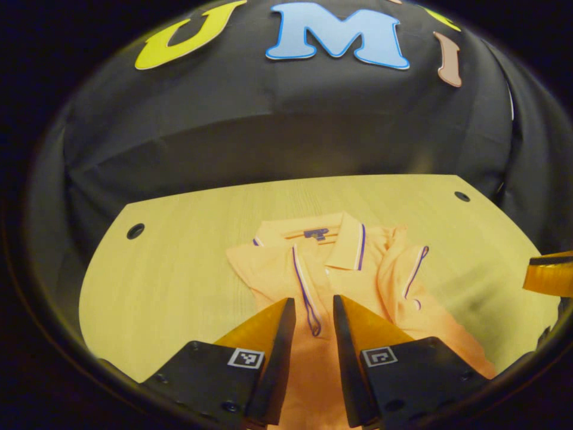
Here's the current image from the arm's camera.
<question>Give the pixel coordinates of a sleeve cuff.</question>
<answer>(417, 269)</answer>
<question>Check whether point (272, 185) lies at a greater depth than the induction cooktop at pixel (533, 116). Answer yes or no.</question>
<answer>Induction cooktop not found</answer>
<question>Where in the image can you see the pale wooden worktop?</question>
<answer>(170, 280)</answer>
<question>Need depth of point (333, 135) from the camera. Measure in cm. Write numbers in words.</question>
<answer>Forty-five centimetres</answer>
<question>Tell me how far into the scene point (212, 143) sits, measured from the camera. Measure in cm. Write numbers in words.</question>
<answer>Forty-two centimetres</answer>
